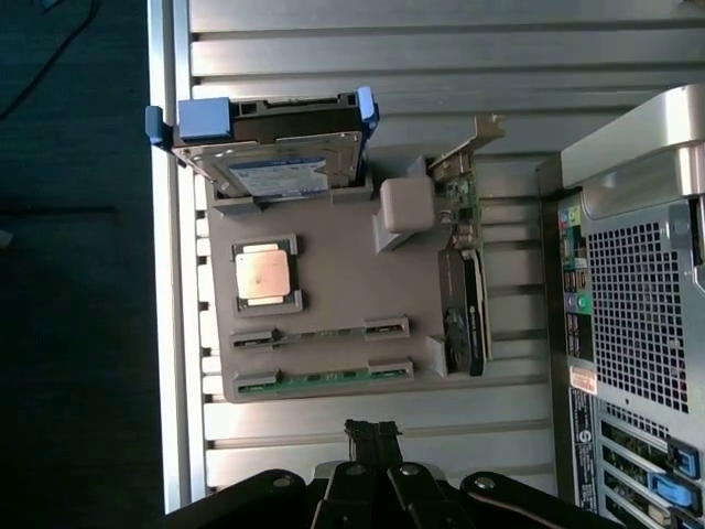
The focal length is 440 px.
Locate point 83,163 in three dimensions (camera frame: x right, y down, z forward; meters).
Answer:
(-0.774, -0.305, 1.238)

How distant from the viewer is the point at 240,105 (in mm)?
227

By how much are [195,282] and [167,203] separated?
7.4cm

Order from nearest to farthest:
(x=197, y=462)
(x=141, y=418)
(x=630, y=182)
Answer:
(x=630, y=182) < (x=197, y=462) < (x=141, y=418)

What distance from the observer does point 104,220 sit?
1.226 meters

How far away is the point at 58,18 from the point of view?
1.273 m

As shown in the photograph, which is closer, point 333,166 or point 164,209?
point 333,166

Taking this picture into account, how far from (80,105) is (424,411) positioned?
53.61 inches

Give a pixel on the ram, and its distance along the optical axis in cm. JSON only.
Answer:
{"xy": [322, 379], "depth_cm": 35.2}

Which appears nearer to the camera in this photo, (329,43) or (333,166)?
(333,166)

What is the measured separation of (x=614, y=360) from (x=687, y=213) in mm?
118

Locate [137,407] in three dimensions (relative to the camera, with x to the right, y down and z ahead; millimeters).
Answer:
(-596, 382, 1196)

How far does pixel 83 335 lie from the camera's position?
3.955 ft

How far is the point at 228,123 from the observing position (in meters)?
0.221

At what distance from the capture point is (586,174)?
30.0 centimetres

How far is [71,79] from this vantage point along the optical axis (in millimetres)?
1257

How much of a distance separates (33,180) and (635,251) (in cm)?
147.7

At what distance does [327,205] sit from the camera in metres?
0.375
